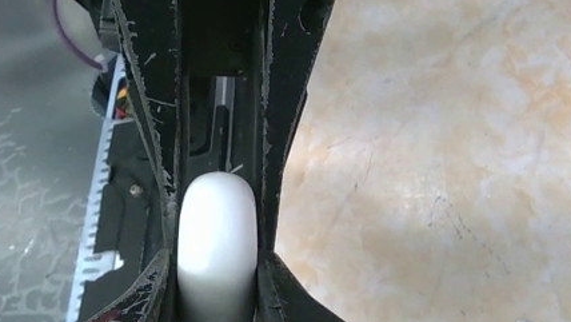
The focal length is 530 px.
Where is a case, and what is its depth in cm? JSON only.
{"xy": [216, 255], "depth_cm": 12.9}
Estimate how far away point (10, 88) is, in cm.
59.6
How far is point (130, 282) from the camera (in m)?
0.418
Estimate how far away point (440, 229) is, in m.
0.351
